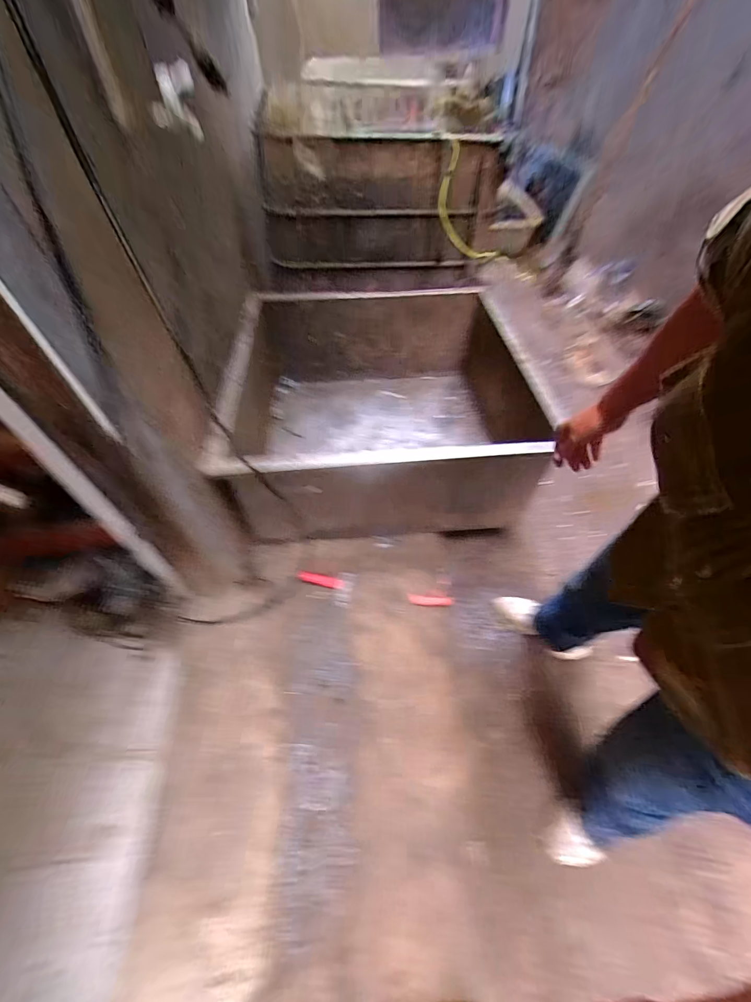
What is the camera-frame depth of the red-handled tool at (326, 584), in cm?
123.6
